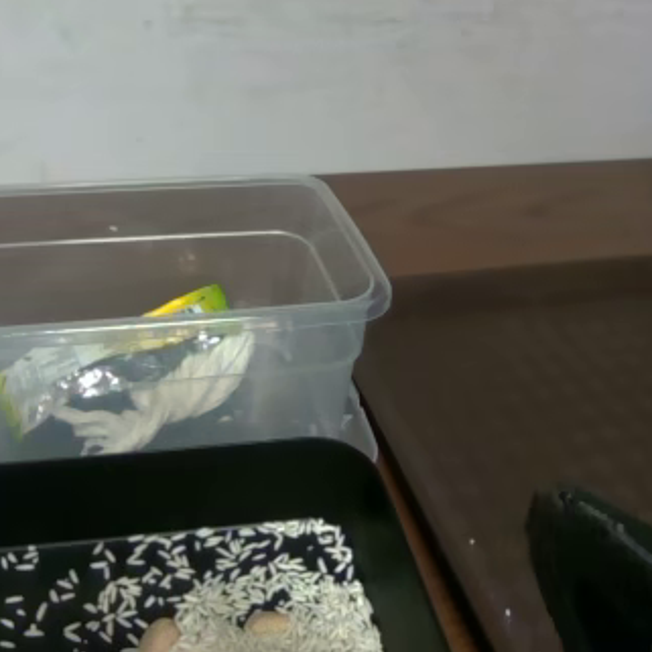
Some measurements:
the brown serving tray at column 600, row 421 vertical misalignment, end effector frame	Down by 13.8 centimeters.
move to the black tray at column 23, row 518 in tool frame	Left by 8.6 centimeters, down by 12.7 centimeters and forward by 12.6 centimeters.
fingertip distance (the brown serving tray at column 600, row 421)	31.0 centimeters.
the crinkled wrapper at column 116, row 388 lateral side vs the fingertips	Left.
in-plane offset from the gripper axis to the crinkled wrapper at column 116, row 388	Left by 4.7 centimeters and down by 7.5 centimeters.
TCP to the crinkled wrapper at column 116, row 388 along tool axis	14.2 centimeters.
